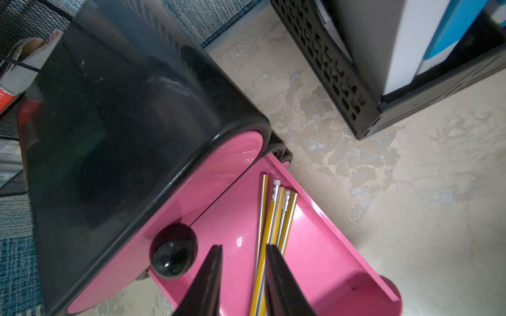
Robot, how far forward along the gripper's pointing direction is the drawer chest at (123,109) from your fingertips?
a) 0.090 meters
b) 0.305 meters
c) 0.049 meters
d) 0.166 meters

c)

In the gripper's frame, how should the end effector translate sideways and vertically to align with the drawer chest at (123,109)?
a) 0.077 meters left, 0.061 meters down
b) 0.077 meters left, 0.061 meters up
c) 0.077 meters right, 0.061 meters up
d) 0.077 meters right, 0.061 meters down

b)

